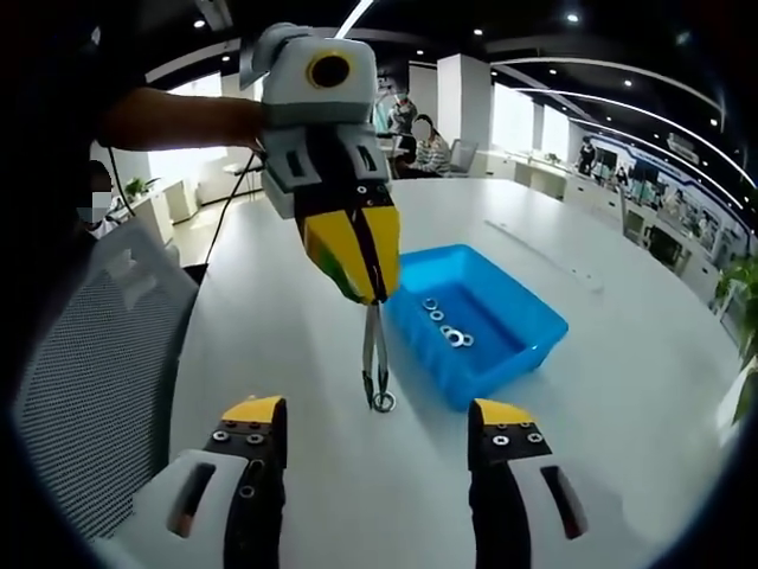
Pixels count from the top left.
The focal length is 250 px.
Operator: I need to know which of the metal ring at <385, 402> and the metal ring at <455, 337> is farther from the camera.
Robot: The metal ring at <455, 337> is the farther one.
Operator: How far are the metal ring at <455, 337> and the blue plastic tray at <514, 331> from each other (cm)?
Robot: Approximately 6.6 centimetres.
